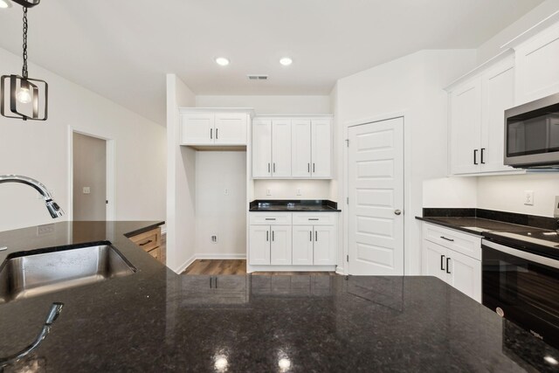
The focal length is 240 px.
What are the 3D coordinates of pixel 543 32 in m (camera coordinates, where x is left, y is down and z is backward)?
(-1.75, -1.02, -1.57)

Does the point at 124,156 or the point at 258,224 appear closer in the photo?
the point at 258,224

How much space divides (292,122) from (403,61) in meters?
1.58

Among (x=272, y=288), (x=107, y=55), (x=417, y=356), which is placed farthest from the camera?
(x=107, y=55)

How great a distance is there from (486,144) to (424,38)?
1.25m

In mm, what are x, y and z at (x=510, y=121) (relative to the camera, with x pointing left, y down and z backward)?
(-1662, -465, -1702)

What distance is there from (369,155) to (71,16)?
3.29 m

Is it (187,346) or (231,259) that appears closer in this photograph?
(187,346)

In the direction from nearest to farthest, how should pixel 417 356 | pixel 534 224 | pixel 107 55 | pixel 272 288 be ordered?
pixel 417 356 < pixel 272 288 < pixel 534 224 < pixel 107 55

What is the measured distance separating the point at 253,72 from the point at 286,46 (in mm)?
722

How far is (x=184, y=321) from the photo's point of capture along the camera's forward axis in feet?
1.83

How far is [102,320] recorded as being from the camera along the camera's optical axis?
1.87ft

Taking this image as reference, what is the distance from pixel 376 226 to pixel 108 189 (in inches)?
178

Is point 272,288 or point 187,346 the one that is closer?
point 187,346

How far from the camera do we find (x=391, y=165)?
2795 millimetres

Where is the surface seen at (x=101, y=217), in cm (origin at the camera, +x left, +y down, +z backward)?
(326, 58, -434)

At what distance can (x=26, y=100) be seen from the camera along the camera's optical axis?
1425 mm

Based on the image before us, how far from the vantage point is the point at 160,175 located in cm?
588

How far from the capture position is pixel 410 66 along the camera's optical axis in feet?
8.87

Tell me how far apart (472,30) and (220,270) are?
4.07m

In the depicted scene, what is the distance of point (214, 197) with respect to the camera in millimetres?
4000

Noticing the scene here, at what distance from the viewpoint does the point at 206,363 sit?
43 centimetres

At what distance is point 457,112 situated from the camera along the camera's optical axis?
2.42 metres
